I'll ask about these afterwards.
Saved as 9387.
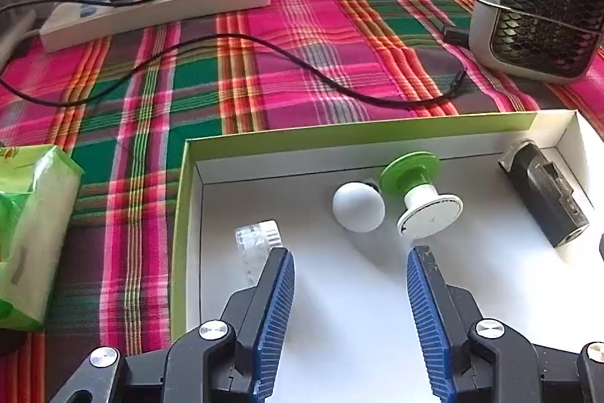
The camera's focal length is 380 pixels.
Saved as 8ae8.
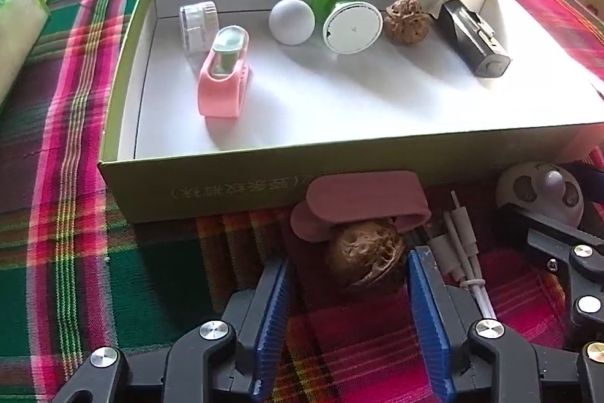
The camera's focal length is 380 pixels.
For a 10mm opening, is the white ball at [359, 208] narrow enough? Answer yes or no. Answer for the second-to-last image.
No

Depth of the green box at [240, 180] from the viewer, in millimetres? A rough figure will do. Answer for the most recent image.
About 119mm

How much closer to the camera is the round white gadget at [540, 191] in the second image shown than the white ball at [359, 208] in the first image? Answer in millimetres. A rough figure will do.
29mm

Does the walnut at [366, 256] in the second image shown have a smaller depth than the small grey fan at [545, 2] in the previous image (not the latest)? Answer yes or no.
Yes

